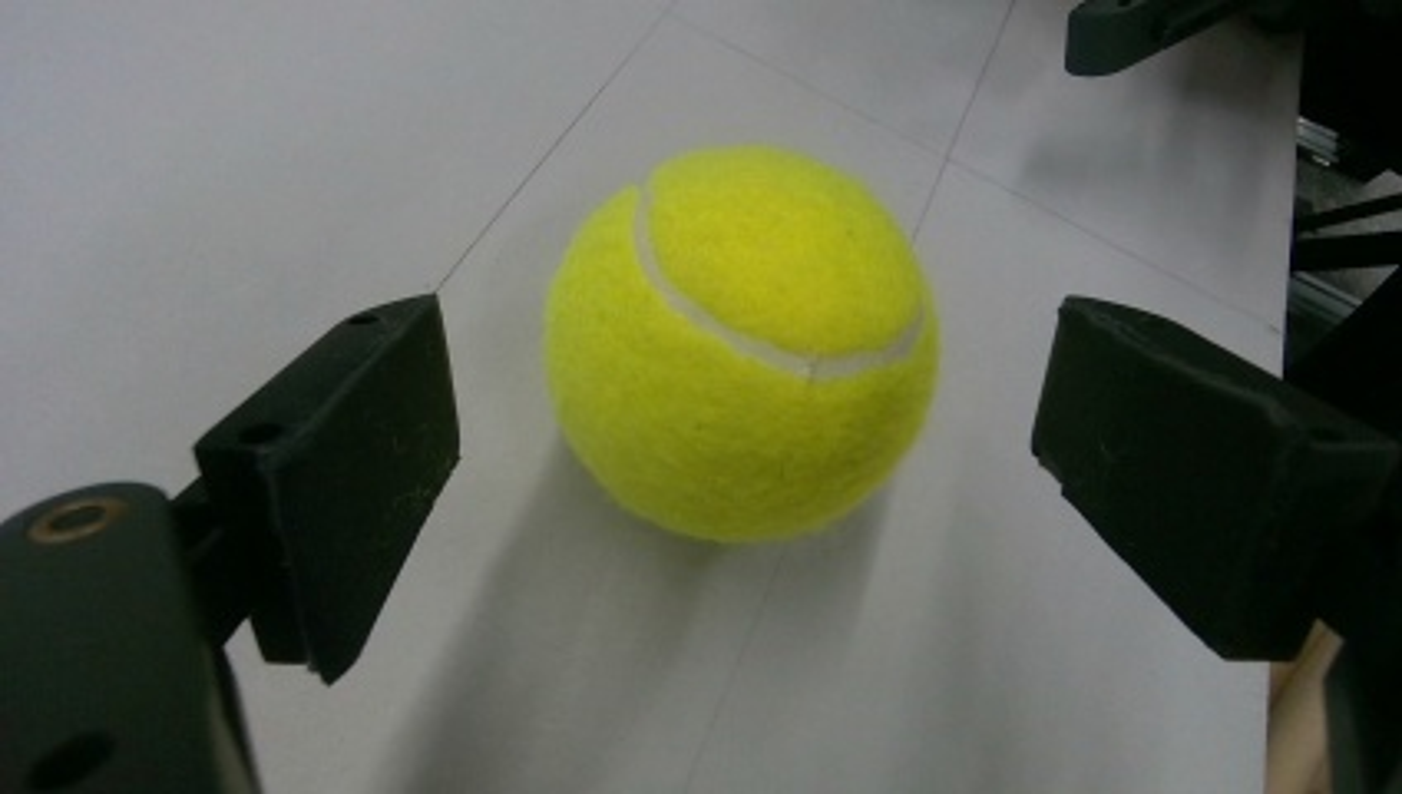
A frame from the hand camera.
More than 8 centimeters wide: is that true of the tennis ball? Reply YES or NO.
NO
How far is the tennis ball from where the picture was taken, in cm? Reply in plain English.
Approximately 9.6 centimeters.
